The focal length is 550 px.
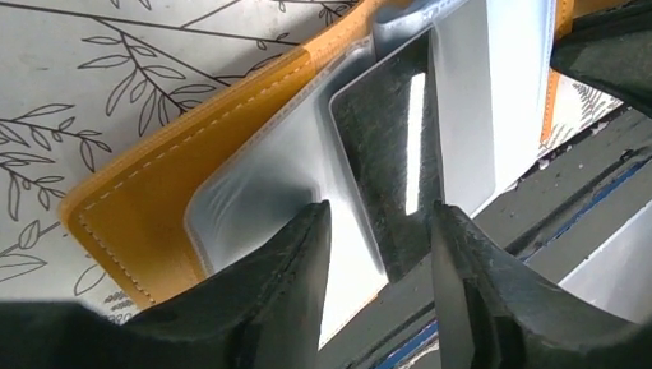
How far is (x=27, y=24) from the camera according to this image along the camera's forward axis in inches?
3.64

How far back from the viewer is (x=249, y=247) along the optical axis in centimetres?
13.7

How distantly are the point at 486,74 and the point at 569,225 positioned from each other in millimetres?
174

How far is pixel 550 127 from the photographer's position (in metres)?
0.219

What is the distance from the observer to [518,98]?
18.0 cm

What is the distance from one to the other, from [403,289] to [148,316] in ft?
0.509

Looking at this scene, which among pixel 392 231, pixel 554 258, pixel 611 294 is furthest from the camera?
pixel 611 294

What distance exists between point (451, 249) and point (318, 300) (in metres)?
0.032

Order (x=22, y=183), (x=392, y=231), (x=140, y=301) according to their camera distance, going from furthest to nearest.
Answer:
1. (x=392, y=231)
2. (x=140, y=301)
3. (x=22, y=183)

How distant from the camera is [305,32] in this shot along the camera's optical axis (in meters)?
0.126

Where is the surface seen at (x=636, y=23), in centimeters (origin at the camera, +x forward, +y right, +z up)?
(16.4, 10.0, 5.2)

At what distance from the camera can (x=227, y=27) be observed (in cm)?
11.3

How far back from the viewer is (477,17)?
14.5 cm

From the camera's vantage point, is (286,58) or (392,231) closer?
(286,58)

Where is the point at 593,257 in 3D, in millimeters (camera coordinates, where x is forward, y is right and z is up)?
(361, 184, -50)

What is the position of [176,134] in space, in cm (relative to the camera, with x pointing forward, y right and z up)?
(11.4, -3.0, 1.0)

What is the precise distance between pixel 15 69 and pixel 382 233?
103 millimetres

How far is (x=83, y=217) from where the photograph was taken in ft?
0.365

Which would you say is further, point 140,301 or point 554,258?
point 554,258

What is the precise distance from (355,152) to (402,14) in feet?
0.120

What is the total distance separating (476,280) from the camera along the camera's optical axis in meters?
0.088

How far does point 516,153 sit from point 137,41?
142 mm

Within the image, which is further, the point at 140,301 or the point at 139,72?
the point at 140,301
